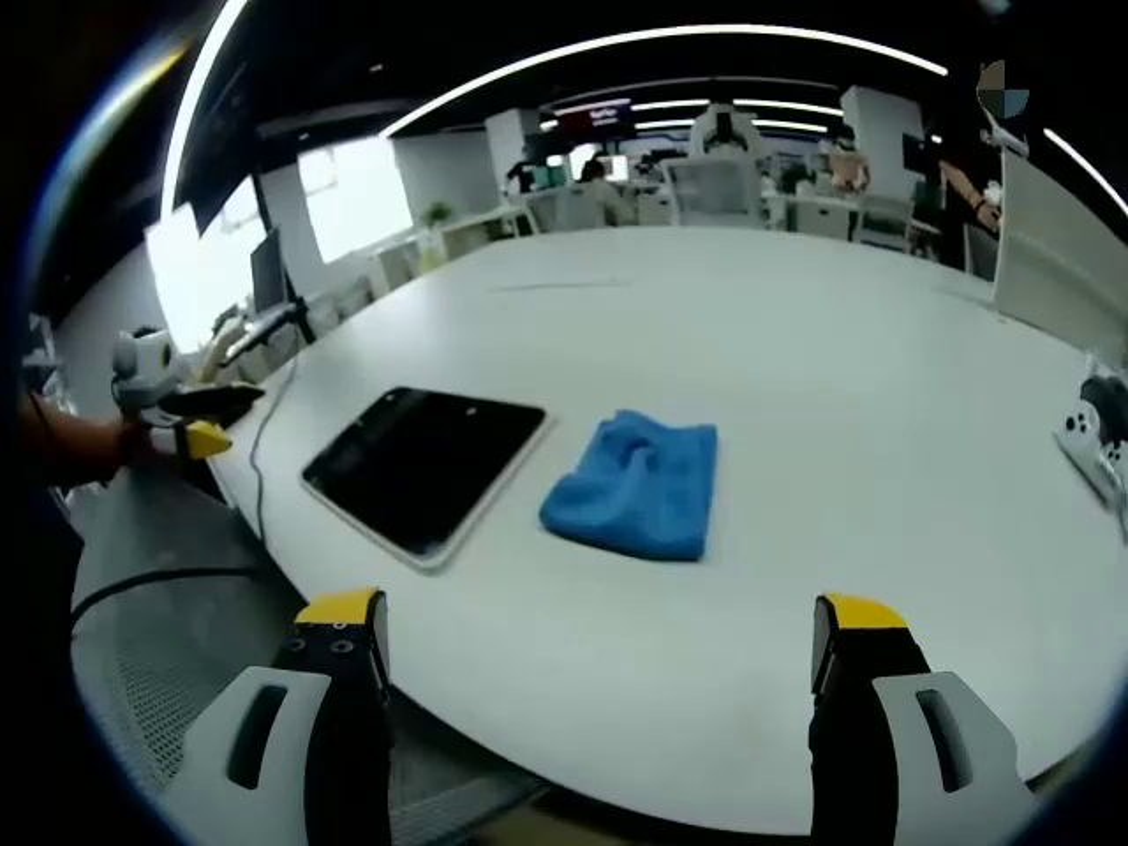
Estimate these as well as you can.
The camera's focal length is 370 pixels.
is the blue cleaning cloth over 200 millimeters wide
no
